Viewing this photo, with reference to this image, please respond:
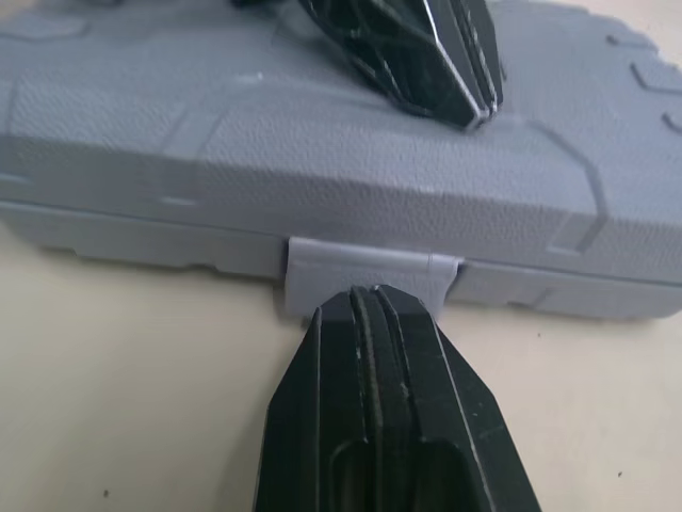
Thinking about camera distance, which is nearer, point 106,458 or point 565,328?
point 106,458

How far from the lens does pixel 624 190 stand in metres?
0.089

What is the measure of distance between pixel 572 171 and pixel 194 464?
0.333 ft

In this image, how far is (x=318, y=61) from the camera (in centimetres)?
9.9

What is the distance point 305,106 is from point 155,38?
0.043 m

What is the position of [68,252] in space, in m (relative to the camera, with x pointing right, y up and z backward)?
(-0.075, 0.001, -0.114)

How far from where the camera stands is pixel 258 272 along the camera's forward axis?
4.02 inches

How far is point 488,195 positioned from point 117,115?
2.97 inches

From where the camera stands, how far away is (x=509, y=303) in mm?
120

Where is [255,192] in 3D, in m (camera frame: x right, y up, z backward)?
(-0.017, 0.013, -0.083)

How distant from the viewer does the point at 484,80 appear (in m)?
0.086

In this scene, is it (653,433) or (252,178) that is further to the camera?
(653,433)

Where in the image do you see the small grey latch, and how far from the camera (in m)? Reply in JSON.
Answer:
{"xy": [369, 267], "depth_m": 0.092}

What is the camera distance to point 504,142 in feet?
0.294

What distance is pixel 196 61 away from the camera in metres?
0.094

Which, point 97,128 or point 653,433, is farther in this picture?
point 653,433

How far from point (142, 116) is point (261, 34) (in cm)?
4.1

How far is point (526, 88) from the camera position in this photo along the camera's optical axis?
0.102 m
